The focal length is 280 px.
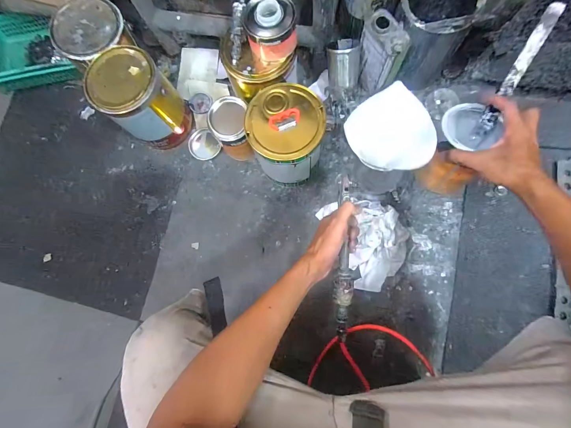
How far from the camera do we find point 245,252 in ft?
2.338

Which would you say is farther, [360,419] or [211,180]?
[211,180]

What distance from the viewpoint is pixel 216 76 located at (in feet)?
2.653

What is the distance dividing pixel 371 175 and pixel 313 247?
37.8cm

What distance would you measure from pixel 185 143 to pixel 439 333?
0.803m

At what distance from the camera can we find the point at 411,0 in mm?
680

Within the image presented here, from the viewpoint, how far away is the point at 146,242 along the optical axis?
0.738 m

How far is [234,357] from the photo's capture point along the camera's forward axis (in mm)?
308

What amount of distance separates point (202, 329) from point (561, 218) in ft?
1.517

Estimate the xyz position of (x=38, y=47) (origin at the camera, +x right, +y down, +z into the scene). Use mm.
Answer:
(-729, -493, 828)

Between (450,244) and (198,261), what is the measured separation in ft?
2.047

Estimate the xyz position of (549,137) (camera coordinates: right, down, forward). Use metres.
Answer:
(0.650, -0.190, 0.692)

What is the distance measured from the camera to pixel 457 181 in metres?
0.489

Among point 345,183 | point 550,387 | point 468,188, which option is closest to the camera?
point 550,387

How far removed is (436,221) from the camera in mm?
693

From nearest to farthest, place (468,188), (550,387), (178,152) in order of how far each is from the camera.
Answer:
1. (550,387)
2. (468,188)
3. (178,152)

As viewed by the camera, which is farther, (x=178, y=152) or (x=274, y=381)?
(x=178, y=152)

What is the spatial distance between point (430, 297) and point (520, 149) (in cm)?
39.6

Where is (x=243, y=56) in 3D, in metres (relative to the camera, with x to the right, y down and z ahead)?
(-0.087, -0.327, 0.581)

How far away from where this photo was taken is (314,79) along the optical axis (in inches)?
30.41

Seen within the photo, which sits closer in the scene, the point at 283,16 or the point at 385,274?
the point at 283,16

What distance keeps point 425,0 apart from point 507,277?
68.5cm

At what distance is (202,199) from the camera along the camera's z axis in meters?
0.744
